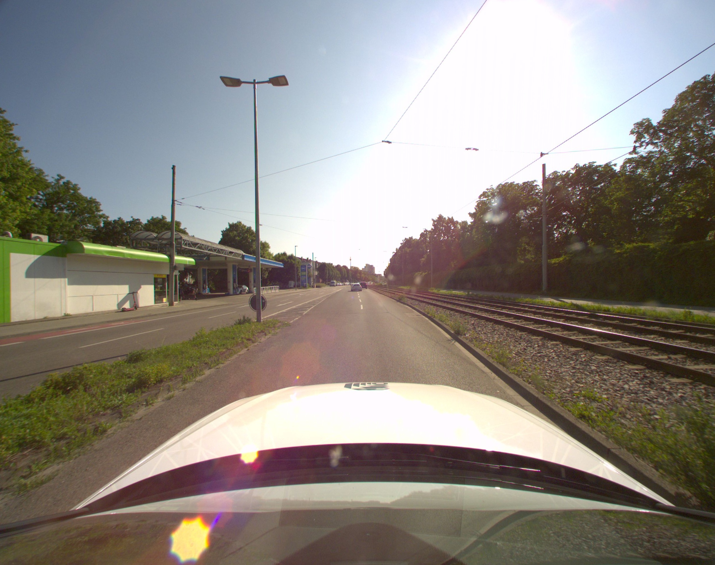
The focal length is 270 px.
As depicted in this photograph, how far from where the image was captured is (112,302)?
1704 centimetres

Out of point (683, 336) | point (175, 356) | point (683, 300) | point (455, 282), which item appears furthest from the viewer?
point (455, 282)

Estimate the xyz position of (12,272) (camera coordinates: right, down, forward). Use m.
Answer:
(-15.73, -0.37, 12.03)

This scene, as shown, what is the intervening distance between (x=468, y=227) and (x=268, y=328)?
49146mm

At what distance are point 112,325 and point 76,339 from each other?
13.7 ft

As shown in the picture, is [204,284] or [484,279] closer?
[484,279]

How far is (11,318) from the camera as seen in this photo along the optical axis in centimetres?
1195

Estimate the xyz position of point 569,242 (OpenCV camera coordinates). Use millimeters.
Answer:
(22828, -4142, 29514)

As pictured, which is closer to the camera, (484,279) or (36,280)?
(36,280)

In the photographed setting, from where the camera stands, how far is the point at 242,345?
20.6 ft

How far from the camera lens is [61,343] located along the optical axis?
7.91 metres

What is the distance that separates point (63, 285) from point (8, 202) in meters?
17.3

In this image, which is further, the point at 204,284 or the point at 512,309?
the point at 204,284

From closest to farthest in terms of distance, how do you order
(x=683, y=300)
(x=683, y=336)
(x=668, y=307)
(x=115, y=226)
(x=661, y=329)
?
1. (x=683, y=336)
2. (x=661, y=329)
3. (x=668, y=307)
4. (x=683, y=300)
5. (x=115, y=226)

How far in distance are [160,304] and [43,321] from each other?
28.0 feet

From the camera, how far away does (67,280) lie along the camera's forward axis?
564 inches

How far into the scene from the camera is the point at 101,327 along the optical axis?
1153cm

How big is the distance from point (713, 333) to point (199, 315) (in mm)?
19996

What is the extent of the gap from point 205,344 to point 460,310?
11048mm

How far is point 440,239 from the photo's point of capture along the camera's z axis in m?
57.3

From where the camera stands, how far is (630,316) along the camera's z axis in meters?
9.96

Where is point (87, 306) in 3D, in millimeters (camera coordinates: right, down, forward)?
(-15972, 1481, 15535)

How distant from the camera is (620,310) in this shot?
10865 millimetres
